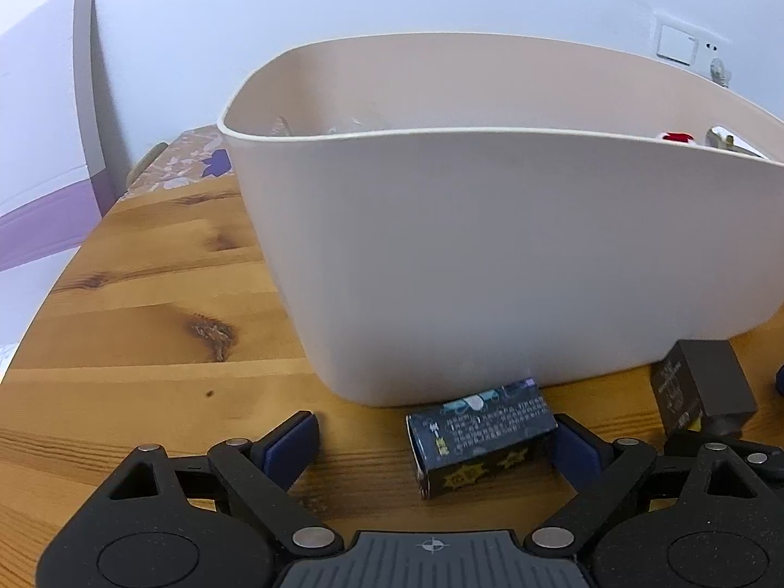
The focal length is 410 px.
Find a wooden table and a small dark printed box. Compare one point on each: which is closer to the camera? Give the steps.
Wooden table: at (153, 314), depth ~ 20.4 cm
Small dark printed box: at (481, 445), depth ~ 13.0 cm
Compare the depths: 13.0 < 20.4
Answer: small dark printed box
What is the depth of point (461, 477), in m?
0.135
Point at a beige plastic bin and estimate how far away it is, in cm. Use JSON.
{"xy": [533, 249], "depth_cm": 9.9}
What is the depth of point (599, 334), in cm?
13.8
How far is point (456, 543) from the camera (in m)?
0.060
